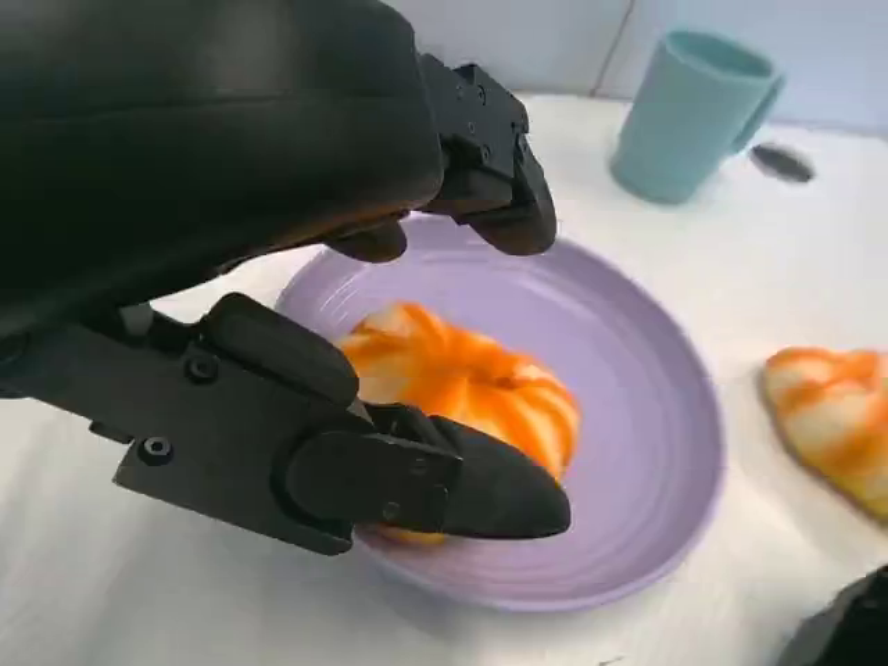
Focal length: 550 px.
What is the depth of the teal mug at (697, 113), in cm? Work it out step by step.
Physical size: about 11.9 cm
Edge pixels: (656, 202), (732, 41)
Apparent size = sqrt((732 - 656)^2 + (202 - 41)^2) = 178 px
Distance from the camera = focal length * physical size / apparent size = 550 * 11.9 / 178 = 36.8 cm
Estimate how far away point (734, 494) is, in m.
0.253
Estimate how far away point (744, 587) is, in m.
0.224
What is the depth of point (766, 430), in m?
0.282
